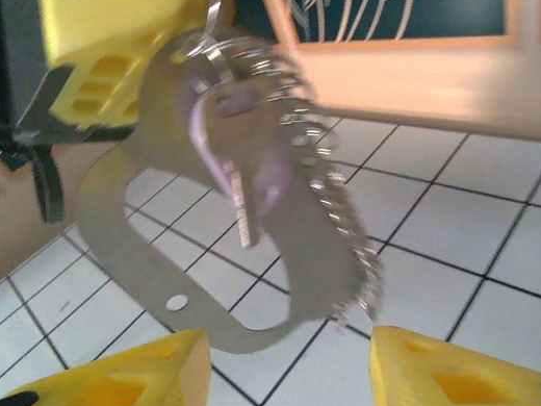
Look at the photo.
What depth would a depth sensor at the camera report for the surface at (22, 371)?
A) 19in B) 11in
A
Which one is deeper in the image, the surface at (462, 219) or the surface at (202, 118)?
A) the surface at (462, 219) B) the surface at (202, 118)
A
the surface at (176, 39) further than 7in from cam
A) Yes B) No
B
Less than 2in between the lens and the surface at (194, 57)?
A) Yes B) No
B
